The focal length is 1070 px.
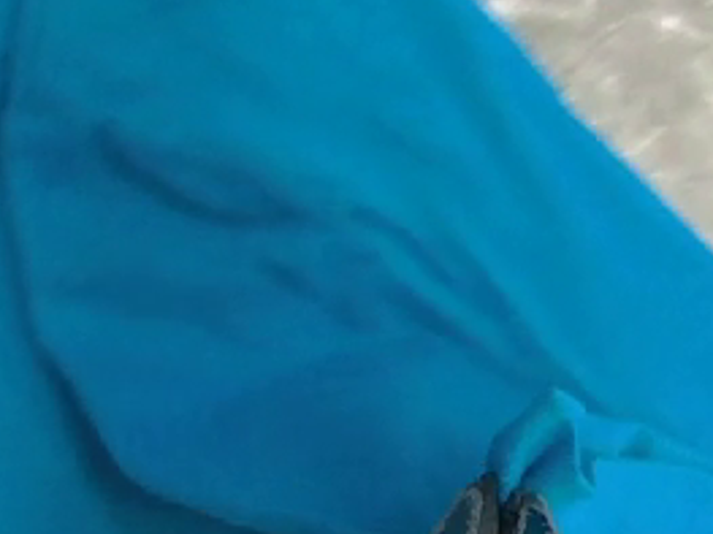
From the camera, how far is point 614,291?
28.6 centimetres

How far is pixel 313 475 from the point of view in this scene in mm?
241

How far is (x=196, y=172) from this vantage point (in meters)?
0.24

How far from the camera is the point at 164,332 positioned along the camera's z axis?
0.774 ft

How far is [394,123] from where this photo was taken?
256mm

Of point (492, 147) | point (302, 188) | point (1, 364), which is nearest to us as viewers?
point (1, 364)

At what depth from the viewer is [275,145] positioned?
24.2 cm

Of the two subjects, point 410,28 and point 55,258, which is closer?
point 55,258

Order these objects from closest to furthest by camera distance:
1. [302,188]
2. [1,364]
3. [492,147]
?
[1,364]
[302,188]
[492,147]

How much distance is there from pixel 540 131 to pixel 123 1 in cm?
10.4

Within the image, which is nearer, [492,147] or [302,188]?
[302,188]

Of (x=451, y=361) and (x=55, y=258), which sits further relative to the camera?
(x=451, y=361)

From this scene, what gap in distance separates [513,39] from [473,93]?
0.02m

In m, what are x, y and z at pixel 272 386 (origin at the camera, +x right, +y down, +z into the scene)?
(-0.018, 0.027, 0.243)

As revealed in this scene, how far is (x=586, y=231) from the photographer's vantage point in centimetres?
28.2

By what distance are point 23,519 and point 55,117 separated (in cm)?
8.1

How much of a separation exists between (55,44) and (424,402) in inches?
4.30

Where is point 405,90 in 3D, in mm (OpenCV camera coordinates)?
(12, -41, 257)

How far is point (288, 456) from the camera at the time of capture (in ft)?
0.79

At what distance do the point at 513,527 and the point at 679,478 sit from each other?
189 millimetres

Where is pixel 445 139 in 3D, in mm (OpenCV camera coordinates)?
(22, -31, 262)

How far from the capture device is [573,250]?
0.916 feet

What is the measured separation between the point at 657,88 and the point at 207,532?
177mm
